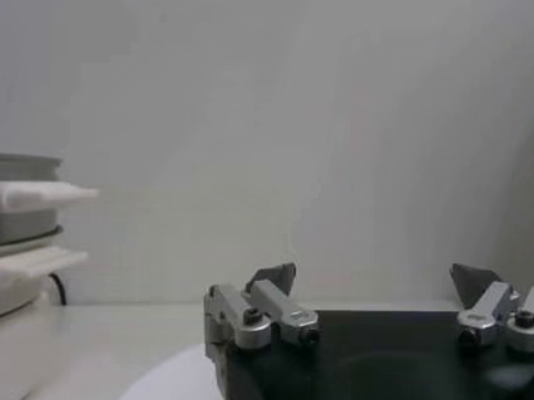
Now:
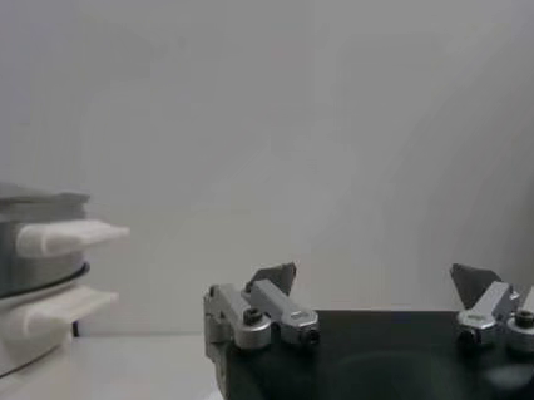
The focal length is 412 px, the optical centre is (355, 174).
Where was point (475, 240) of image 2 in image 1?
[458, 212]
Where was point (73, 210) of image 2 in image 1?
[42, 171]
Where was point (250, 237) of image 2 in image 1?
[232, 208]
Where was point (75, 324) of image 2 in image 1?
[60, 291]
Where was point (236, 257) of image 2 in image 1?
[218, 228]
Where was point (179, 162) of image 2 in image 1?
[161, 133]
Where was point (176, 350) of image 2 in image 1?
[158, 316]
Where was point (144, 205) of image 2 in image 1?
[127, 176]
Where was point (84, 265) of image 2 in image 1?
[57, 227]
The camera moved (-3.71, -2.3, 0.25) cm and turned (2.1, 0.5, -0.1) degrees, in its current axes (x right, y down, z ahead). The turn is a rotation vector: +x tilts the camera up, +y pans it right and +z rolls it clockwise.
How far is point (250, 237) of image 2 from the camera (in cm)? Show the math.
Match in image 1: (232, 208)
Lens distortion: small
Without the rotation = (232, 208) rotated by (-2.1, -0.5, 0.1) degrees = (228, 223)
Parallax in x = 228 - 250 = -22 px
Pixels from centre = 228 - 355 = -127 px
Depth = (focal length · move right - pixels from centre · move ahead) / parallax = (412 · (-3.71) - (-127) · 0.25) / (-22) = (-1528.52 - (-31.75)) / (-22) = -1496.77 / (-22) = 68.0 cm
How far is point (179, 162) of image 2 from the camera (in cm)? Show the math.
Match in image 1: (161, 133)
Lens distortion: small
Without the rotation = (161, 133) rotated by (-2.1, -0.5, 0.1) degrees = (157, 148)
Parallax in x = 157 - 179 = -22 px
Pixels from centre = 157 - 355 = -198 px
Depth = (focal length · move right - pixels from centre · move ahead) / parallax = (412 · (-3.71) - (-198) · 0.25) / (-22) = (-1528.52 - (-49.5)) / (-22) = -1479.02 / (-22) = 67.2 cm
